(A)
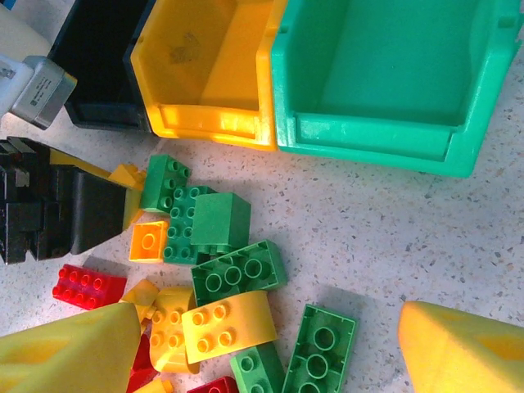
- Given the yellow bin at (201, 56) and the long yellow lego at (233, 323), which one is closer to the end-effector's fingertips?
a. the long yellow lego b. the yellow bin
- a.
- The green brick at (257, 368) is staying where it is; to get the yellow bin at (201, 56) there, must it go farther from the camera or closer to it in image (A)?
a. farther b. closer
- b.
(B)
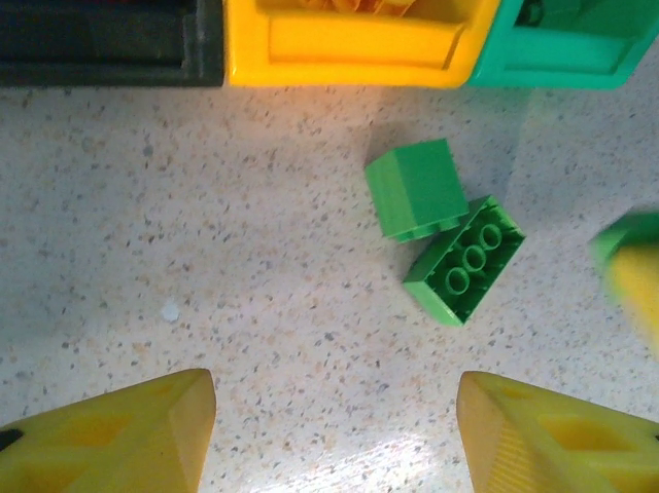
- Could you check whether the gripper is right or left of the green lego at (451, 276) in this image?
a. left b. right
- a.
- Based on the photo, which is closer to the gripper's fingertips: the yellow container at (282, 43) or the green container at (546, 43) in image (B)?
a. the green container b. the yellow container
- b.
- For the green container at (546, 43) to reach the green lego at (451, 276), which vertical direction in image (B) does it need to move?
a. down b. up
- a.
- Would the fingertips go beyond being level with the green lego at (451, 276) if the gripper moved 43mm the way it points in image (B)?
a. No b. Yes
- a.
